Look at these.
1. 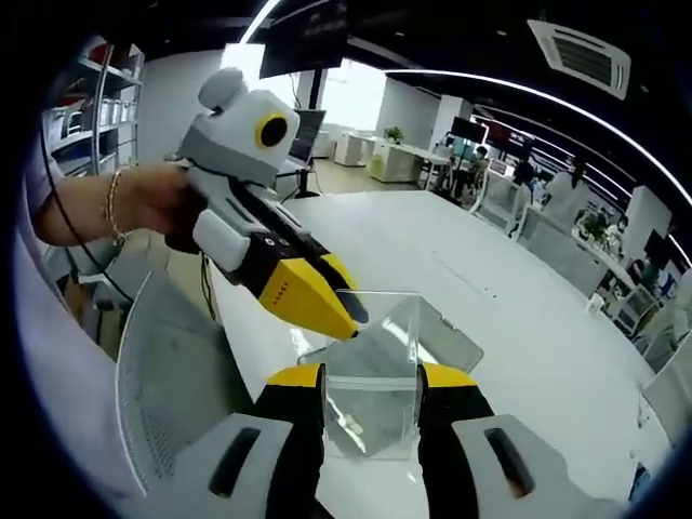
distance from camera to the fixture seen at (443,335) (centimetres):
34.1
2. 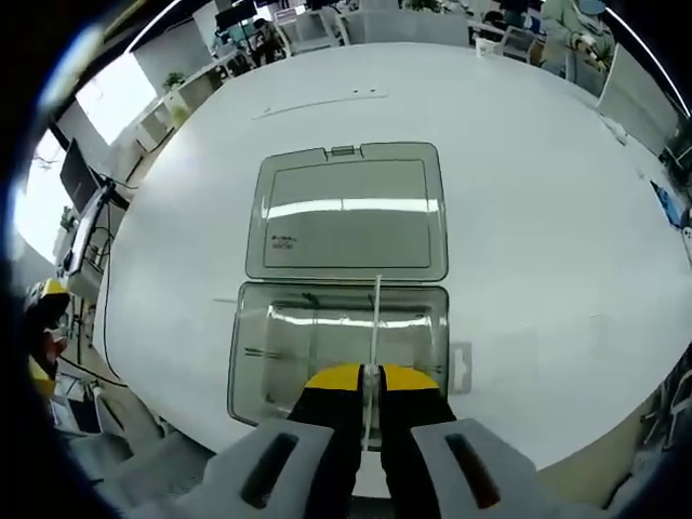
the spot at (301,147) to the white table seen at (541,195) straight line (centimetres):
35.2
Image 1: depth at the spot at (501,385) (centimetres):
33.0
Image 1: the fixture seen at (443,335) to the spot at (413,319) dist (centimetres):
25.5
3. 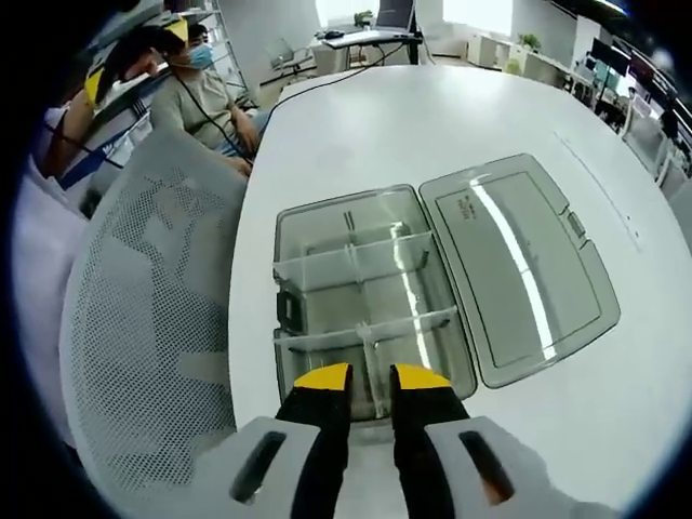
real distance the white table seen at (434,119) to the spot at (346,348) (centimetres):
36.3
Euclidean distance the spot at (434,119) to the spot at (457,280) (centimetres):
31.1
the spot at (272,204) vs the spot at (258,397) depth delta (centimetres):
10.1
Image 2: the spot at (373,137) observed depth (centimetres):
29.4
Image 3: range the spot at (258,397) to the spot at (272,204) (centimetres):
21.4
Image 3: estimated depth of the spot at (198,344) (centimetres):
18.3
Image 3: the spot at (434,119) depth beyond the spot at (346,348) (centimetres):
14.7
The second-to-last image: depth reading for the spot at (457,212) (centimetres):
22.8
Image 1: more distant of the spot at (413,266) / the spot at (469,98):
spot at (469,98)
